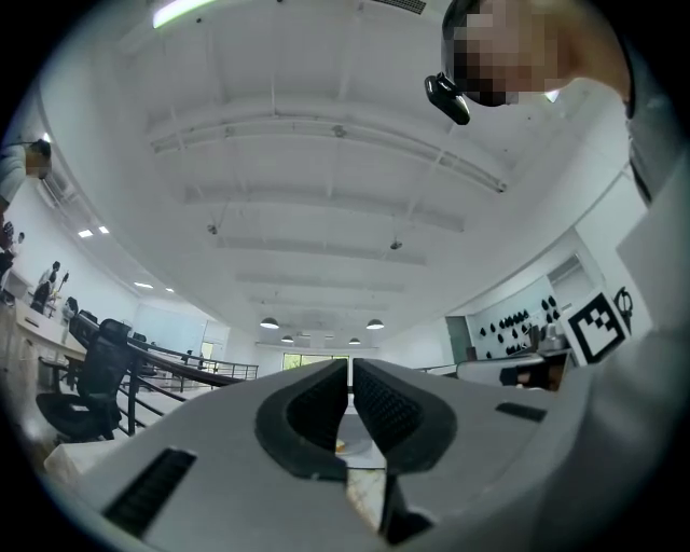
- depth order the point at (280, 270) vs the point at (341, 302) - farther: the point at (341, 302)
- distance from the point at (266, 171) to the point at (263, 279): 11.4 ft
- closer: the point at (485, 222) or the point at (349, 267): the point at (485, 222)
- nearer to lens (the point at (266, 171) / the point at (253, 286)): the point at (266, 171)
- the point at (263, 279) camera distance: 15.9 ft
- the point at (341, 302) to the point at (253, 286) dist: 10.4 ft
